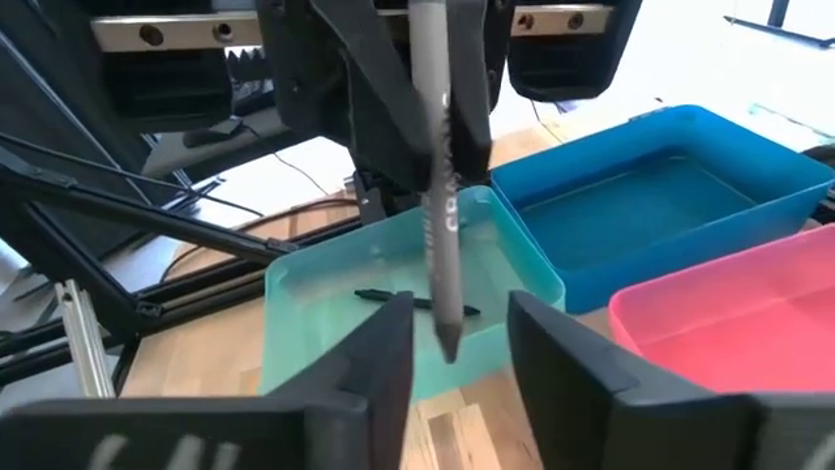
Operator: To be placed on the grey crayon seen at (441, 196), does the black pen seen at (373, 294) have to go down or up in the frame?
Robot: up
Operator: Which side of the black pen seen at (373, 294) are the gripper jaws on in the image, right or left?
Robot: right
Operator: camera-relative depth of the grey crayon seen at (441, 196) versus the black pen seen at (373, 294): farther or closer?
Robot: closer
